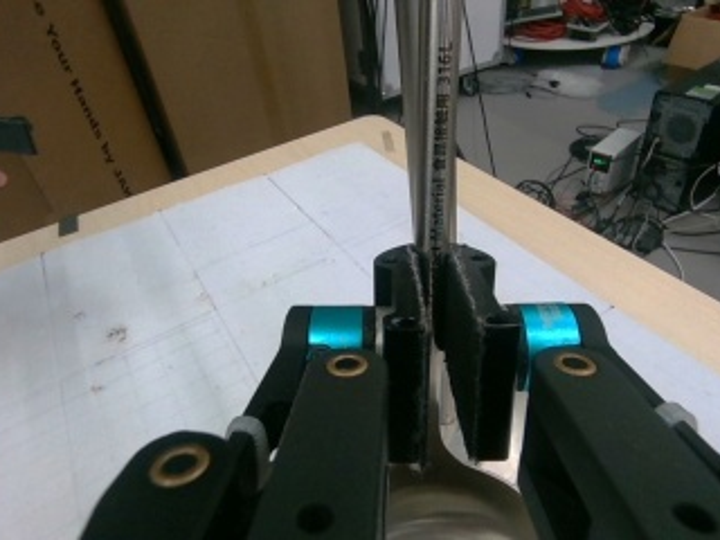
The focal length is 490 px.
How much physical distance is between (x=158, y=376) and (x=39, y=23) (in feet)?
4.306

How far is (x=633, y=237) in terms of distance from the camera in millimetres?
1457

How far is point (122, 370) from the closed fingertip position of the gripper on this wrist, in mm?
337

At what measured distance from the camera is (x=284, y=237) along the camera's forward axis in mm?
492

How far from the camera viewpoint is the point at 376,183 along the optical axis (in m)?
0.556

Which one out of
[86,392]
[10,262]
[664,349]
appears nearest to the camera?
[664,349]

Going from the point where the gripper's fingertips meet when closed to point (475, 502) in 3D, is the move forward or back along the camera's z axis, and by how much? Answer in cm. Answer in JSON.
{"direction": "forward", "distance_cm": 14.5}

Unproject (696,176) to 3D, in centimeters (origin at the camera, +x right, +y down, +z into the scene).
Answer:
(104.9, -29.2, 147.4)

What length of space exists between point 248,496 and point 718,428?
332mm

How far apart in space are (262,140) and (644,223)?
1370 millimetres

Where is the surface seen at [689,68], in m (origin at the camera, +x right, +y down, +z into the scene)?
(1.572, -0.962, 2.251)

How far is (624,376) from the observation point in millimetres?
64

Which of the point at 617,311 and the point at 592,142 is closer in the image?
the point at 617,311

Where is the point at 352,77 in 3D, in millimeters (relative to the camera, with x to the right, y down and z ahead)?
(-33, -838, 2127)

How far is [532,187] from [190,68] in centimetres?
126.7

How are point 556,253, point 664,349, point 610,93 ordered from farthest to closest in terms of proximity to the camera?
point 610,93 → point 556,253 → point 664,349

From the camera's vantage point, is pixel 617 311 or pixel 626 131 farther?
pixel 626 131

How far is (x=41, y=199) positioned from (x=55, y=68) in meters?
0.348

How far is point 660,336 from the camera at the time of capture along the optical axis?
34.5cm

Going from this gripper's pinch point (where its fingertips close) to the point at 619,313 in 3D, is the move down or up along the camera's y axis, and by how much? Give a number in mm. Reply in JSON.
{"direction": "down", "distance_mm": 27}

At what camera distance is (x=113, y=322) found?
1.385 feet

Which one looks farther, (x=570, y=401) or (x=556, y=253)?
(x=556, y=253)

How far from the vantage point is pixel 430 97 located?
0.306ft

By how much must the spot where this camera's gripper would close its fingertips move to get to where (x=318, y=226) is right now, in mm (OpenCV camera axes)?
(-55, -51, 390)

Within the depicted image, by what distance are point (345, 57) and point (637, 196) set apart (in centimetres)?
119.3

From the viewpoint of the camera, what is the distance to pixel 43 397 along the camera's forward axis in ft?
1.206

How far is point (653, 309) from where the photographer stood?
368 mm
